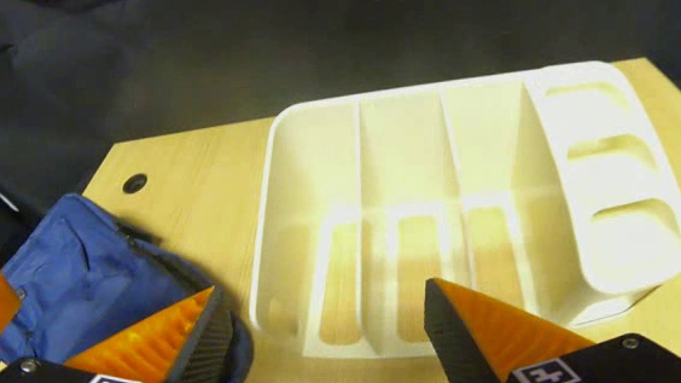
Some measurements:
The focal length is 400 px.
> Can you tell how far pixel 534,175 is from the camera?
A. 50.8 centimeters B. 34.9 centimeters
B. 34.9 centimeters
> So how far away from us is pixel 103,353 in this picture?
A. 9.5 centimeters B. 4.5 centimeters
A. 9.5 centimeters
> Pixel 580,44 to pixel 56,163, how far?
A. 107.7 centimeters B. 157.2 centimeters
A. 107.7 centimeters
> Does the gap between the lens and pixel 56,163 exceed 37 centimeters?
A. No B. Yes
B. Yes
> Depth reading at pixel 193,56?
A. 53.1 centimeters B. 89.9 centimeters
A. 53.1 centimeters
